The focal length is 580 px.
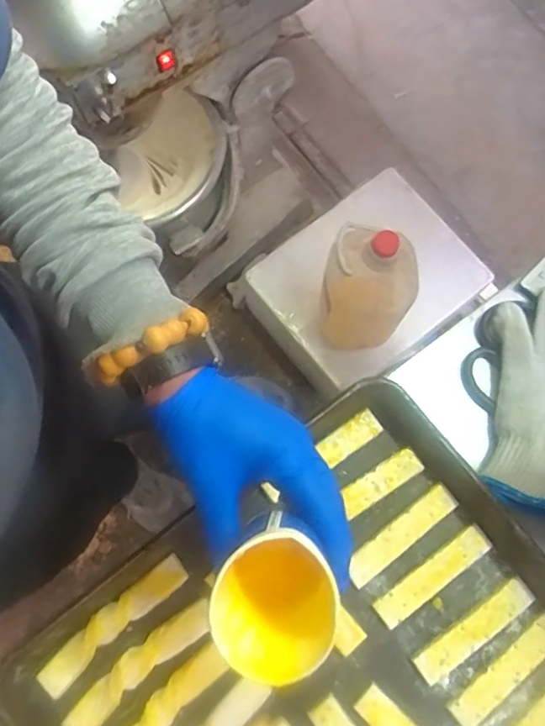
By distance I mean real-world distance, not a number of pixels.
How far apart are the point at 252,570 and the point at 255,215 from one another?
97.3 centimetres

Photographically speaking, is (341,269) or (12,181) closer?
(12,181)

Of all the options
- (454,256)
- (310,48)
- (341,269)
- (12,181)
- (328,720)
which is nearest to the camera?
(12,181)

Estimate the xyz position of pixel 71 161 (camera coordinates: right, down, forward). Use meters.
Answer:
(-0.118, -0.118, 0.337)

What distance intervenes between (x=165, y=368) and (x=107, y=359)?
3.5cm

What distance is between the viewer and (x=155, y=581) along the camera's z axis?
1.558 feet

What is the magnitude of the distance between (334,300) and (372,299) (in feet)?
0.24

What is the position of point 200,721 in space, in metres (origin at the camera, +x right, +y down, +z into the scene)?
(-0.057, 0.286, 0.460)

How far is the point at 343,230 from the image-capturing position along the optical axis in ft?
2.92

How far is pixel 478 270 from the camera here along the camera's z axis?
3.731 feet

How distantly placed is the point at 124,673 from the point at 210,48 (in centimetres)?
73.1

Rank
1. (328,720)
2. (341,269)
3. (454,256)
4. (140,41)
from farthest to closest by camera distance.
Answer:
1. (454,256)
2. (341,269)
3. (140,41)
4. (328,720)

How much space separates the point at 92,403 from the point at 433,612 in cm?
36.0

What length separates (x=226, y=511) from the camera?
33.7cm

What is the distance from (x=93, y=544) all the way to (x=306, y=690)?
0.82m

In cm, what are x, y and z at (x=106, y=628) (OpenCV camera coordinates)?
(-13.3, 21.3, 46.2)

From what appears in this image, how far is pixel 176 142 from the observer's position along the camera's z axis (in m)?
1.00

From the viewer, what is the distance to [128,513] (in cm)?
115.7

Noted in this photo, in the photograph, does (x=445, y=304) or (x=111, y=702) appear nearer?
(x=111, y=702)

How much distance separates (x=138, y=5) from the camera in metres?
0.68

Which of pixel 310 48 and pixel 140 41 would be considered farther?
pixel 310 48

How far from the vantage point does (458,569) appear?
0.48m

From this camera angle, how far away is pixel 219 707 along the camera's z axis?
1.507 feet
